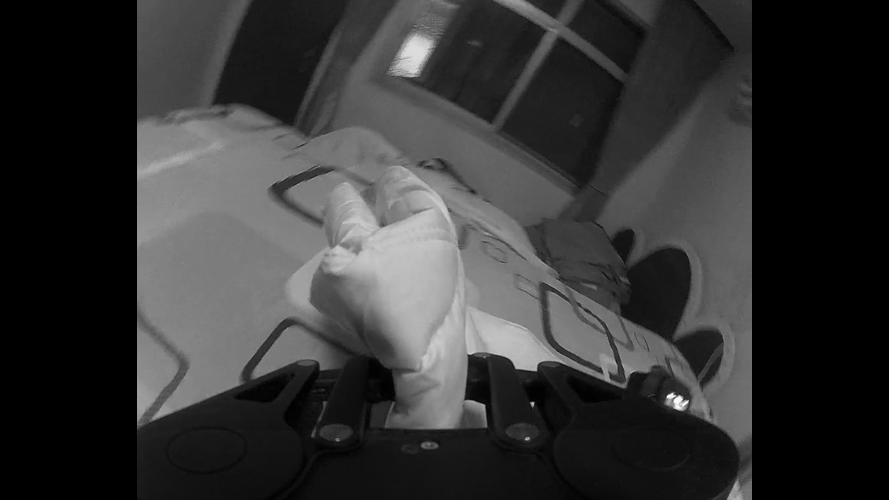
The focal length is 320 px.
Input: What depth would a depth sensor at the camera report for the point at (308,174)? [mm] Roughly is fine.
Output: roughly 583 mm
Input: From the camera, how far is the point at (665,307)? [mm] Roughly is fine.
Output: roughly 1349 mm
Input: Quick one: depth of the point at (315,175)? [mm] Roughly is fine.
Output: roughly 598 mm
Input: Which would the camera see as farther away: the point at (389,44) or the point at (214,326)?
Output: the point at (389,44)
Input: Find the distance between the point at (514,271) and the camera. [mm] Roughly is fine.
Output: roughly 727 mm
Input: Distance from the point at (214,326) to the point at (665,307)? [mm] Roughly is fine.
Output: roughly 1789 mm
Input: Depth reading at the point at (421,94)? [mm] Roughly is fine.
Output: roughly 1789 mm
